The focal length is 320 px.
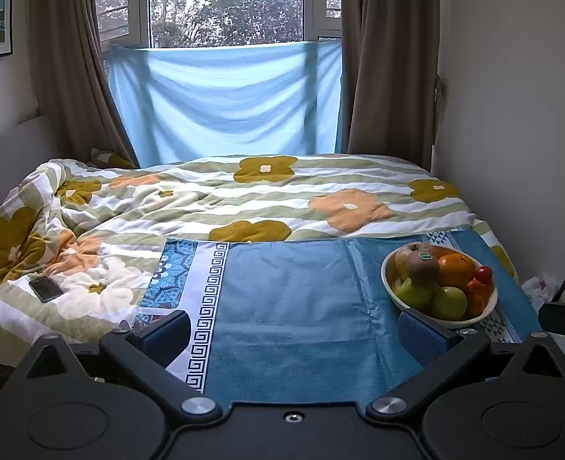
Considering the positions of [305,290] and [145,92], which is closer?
[305,290]

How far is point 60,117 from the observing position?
4.785 feet

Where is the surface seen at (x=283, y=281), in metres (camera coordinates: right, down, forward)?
(0.002, 0.085, 0.535)

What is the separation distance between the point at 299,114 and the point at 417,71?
0.703 metres

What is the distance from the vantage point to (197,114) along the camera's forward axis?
1.702m

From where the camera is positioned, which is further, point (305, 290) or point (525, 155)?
point (525, 155)

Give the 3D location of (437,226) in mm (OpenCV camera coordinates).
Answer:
(518, -13, 999)

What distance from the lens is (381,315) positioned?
0.456 metres

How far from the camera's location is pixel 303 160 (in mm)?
1468

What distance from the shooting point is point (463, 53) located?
1.172m

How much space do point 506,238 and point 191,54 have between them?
1.769m

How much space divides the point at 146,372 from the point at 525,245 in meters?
1.301

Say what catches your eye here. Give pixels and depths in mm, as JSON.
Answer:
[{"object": "flowery duvet", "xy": [256, 194], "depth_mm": 1239}, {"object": "dark phone", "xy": [46, 289], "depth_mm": 778}, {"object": "light blue sheet", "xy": [230, 98], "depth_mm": 1674}]

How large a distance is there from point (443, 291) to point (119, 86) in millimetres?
1873

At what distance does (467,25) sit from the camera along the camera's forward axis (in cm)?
108.2

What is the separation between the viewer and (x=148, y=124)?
169.7 cm

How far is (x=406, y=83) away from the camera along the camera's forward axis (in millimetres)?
1501

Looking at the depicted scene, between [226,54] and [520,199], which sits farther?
[226,54]
